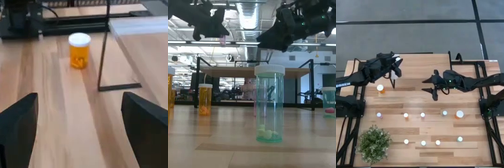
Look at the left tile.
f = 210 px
will need to grip the larger orange bottle @ x=78, y=51, how wide is it
(1) 18.0 cm
(2) 4.0 cm
(3) 8.5 cm
(4) 38.1 cm
(2)
How long does the larger orange bottle @ x=78, y=51 measure from end to end?
(1) 16.2 cm
(2) 7.7 cm
(2)
